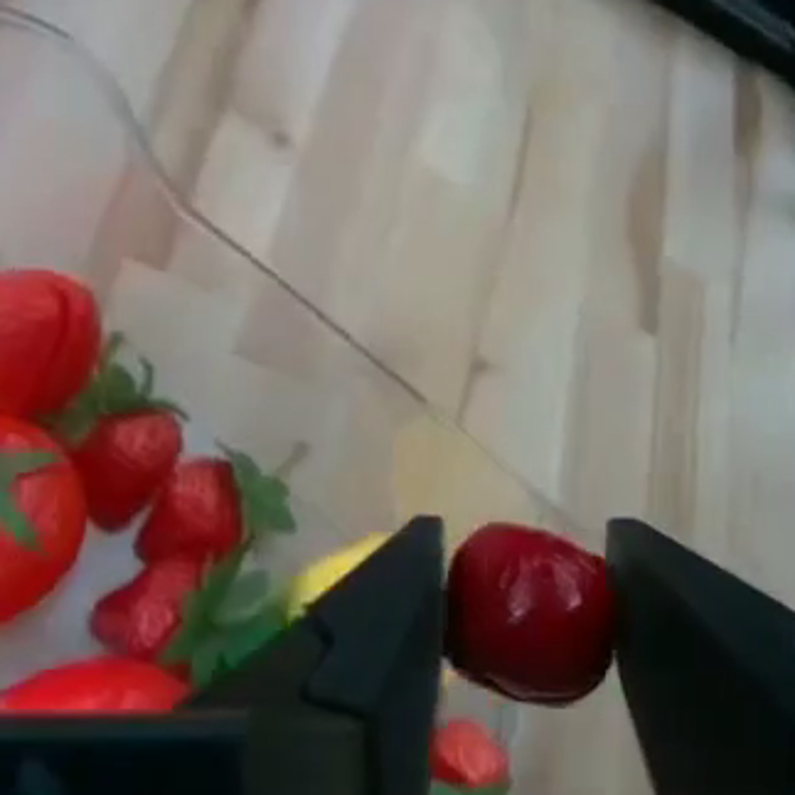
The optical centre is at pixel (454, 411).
where's the open tupperware relative to the fingertips? xyz in centimetres, axes x right, y down, z forward -11.8, -10.1, 17.5
